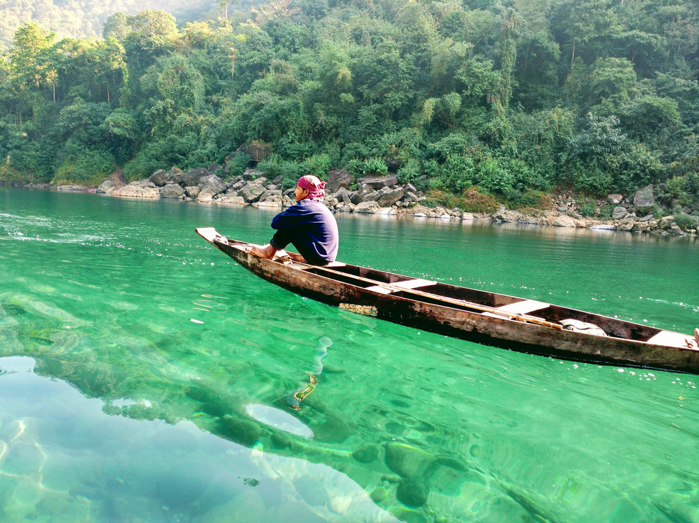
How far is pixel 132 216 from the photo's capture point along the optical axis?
15.8m

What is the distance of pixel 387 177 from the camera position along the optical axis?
2834cm

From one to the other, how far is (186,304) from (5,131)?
178 feet

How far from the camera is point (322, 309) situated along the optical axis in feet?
17.1

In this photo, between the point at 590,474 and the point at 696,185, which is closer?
the point at 590,474

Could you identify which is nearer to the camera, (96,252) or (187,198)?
(96,252)

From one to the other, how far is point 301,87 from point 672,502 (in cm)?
3589

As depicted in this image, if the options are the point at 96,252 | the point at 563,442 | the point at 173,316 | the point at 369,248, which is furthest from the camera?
the point at 369,248

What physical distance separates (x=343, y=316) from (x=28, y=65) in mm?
56808

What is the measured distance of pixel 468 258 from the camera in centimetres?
1009

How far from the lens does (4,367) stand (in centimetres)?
326

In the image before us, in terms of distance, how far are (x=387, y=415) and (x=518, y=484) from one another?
90 centimetres

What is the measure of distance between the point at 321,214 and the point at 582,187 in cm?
2469

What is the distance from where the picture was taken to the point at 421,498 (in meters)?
2.19

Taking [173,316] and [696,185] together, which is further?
[696,185]

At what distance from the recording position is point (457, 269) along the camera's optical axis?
28.1 ft

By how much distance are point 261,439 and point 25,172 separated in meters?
52.5

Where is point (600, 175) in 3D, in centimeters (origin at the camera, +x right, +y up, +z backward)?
(1441, 496, -2483)

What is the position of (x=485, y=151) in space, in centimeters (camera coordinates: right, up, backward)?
(878, 714, -2797)

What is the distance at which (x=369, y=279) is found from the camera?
5.41 meters

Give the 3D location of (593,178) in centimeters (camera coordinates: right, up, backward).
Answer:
(1401, 477, -2478)

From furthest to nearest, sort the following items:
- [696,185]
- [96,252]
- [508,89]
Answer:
[508,89], [696,185], [96,252]

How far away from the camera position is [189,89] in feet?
136
